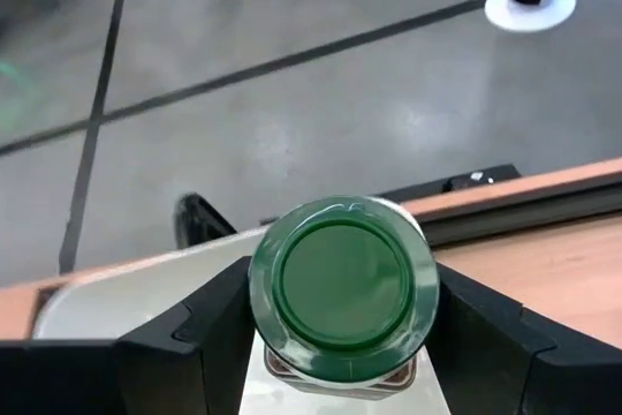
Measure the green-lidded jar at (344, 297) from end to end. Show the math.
Real size ≈ 4.4 cm
Edges: (344, 196), (344, 386)
Apparent size = 386 - 196 = 190 px
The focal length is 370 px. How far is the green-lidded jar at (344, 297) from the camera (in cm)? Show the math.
Distance from the camera = focal length * real size / apparent size = 370 * 4.4 / 190 = 8.6 cm
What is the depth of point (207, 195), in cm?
139.0
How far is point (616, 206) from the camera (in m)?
0.211
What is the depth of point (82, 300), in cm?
19.8
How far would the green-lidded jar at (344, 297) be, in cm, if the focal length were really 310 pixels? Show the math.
Distance from the camera = focal length * real size / apparent size = 310 * 4.4 / 190 = 7.2 cm
